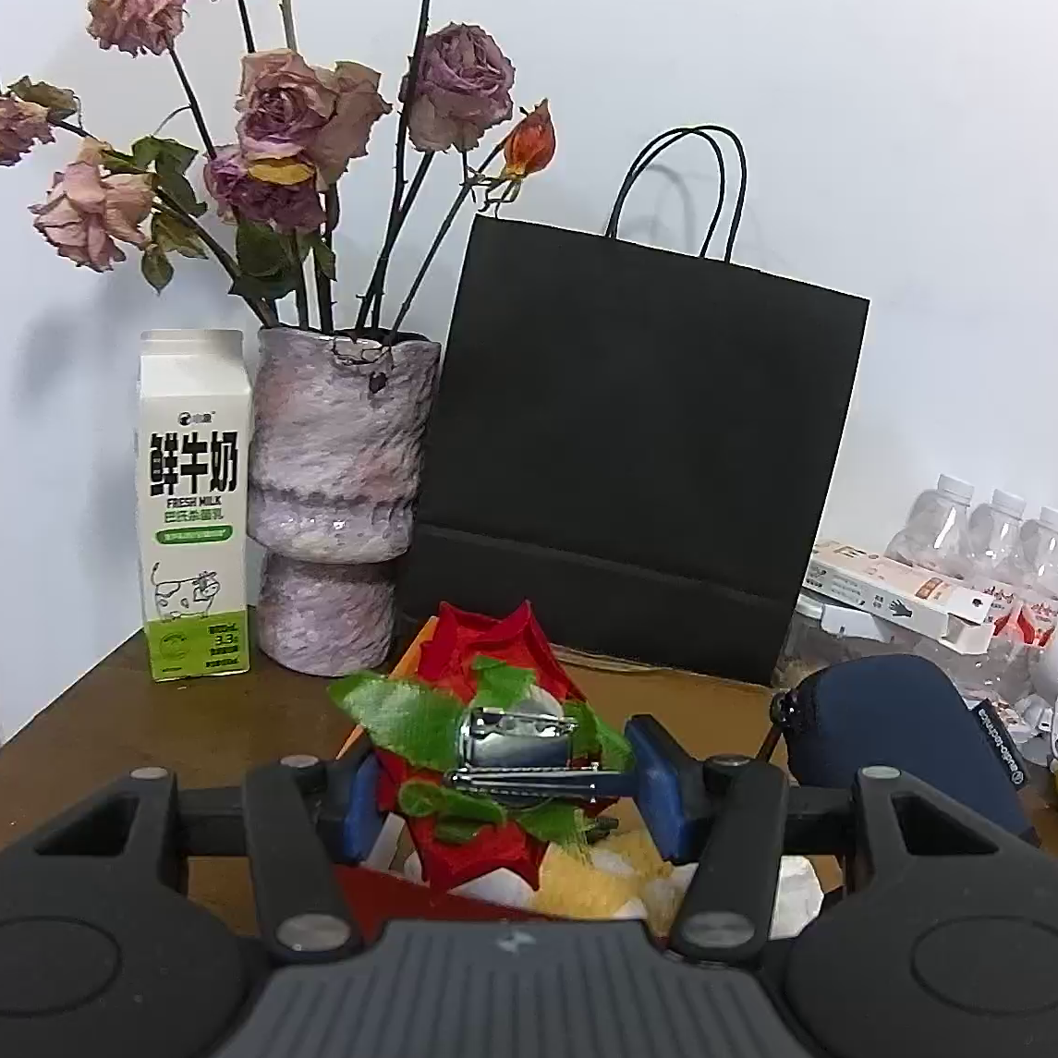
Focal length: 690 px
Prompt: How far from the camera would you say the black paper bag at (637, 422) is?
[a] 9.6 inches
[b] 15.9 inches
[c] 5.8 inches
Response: [b]

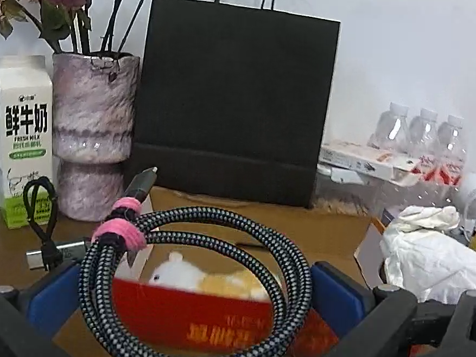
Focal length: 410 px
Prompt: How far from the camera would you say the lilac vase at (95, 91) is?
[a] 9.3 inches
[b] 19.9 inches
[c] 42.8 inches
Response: [b]

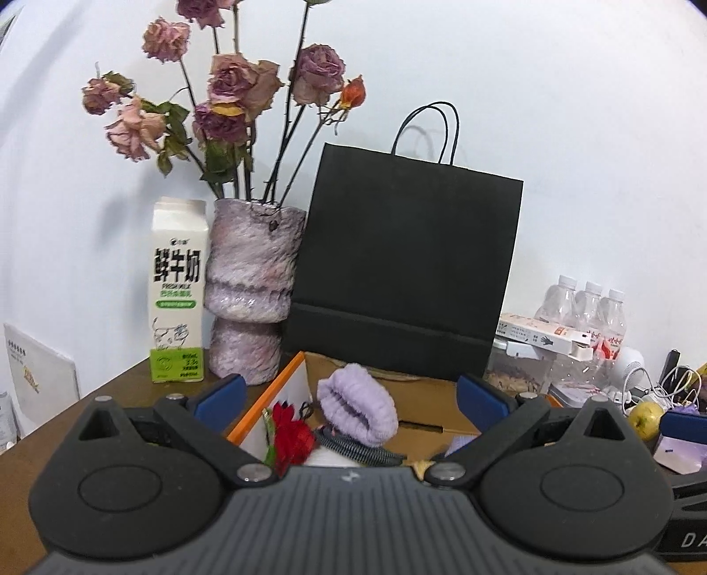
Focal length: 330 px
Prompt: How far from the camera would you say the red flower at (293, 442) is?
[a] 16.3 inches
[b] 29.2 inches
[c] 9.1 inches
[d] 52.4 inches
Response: [c]

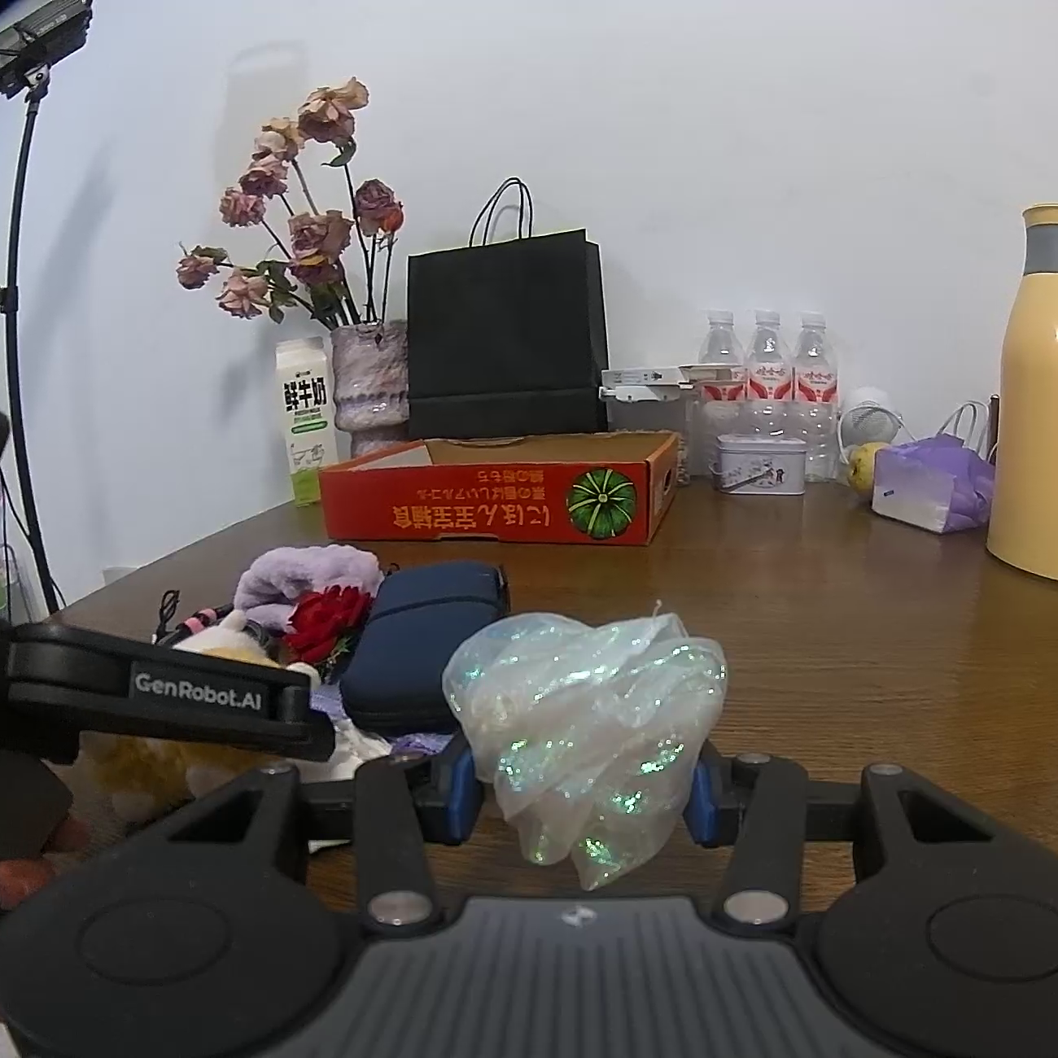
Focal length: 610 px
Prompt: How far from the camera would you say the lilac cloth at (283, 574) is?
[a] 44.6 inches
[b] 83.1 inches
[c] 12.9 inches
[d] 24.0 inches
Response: [c]

